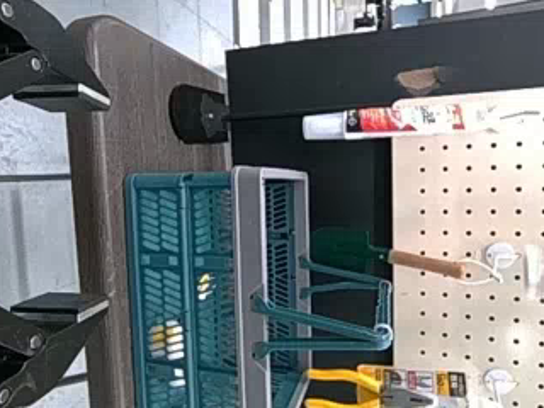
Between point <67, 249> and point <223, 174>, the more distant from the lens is point <67, 249>.
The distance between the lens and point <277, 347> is 35.5 cm.
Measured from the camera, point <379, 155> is 55.4 cm away.
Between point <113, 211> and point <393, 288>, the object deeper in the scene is point <393, 288>.
